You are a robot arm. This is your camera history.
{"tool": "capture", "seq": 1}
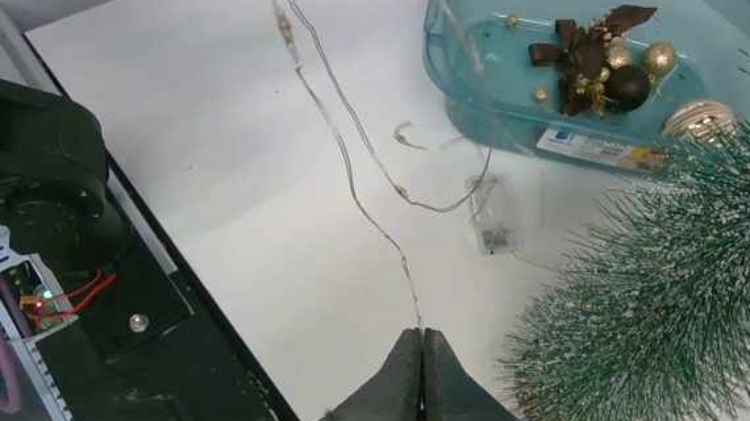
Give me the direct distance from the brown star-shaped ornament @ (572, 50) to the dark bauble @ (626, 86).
Approximately 7.3 centimeters.
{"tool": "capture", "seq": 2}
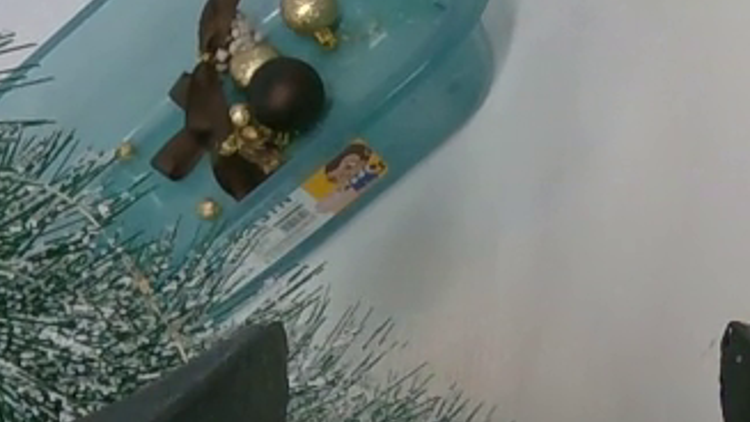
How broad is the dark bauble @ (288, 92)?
Approximately 4.7 centimeters.
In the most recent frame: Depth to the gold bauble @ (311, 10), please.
Approximately 58.4 centimeters.
